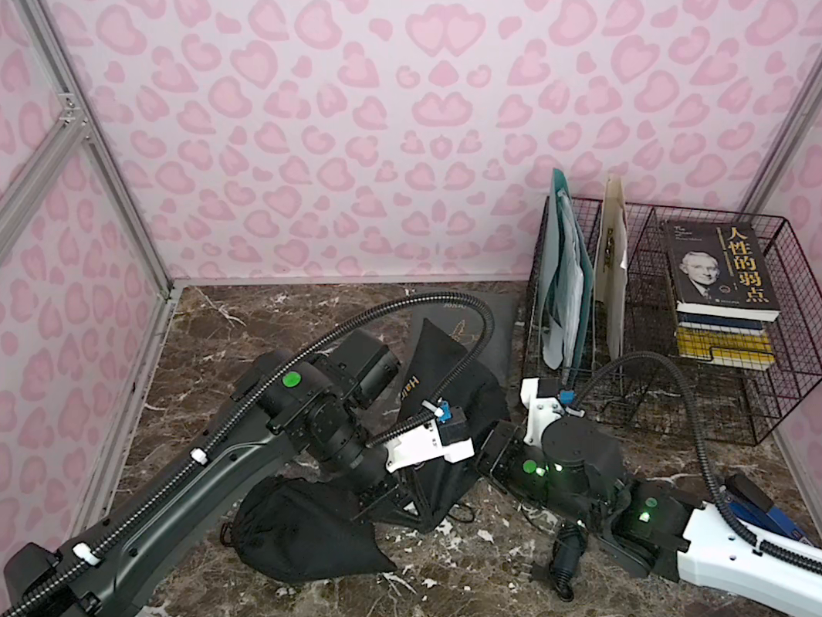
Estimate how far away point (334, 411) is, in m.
0.507
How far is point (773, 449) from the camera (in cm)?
97.8
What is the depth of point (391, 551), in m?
0.873
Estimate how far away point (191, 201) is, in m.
1.122
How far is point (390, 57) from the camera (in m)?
0.919
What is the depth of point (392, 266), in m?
1.259
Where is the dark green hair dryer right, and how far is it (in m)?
(569, 540), 0.848 m
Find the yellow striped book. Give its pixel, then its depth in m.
(739, 340), 0.975 m
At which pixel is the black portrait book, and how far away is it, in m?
(718, 266), 0.941 m
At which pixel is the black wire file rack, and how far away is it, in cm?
(676, 300), 89.3 cm
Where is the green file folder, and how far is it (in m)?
(569, 322), 0.920 m
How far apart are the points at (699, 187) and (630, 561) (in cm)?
81.6
